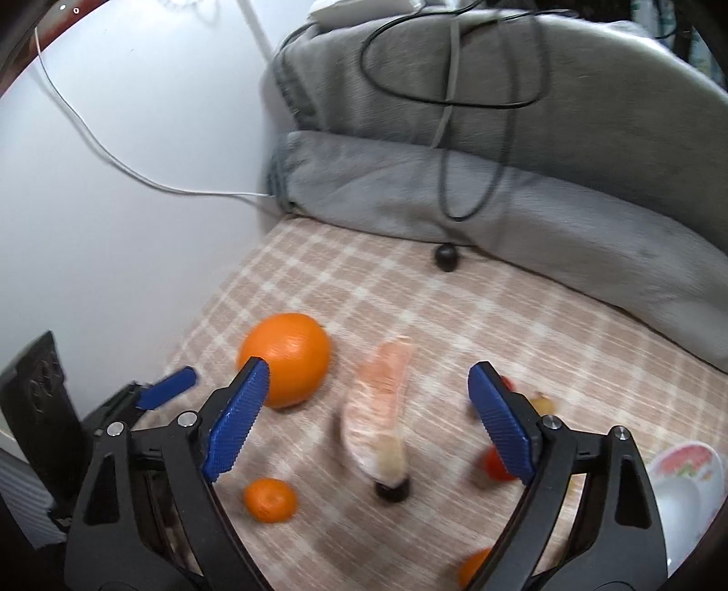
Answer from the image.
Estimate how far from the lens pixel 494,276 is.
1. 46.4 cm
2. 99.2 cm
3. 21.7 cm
3. 21.7 cm
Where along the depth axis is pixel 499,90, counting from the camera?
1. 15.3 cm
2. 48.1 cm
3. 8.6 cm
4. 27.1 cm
1. 15.3 cm
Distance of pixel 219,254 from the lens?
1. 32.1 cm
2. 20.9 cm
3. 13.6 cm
1. 32.1 cm
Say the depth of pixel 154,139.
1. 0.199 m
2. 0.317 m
1. 0.199 m
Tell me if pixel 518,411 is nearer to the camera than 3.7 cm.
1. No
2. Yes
1. No
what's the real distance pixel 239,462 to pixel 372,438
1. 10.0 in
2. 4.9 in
2. 4.9 in
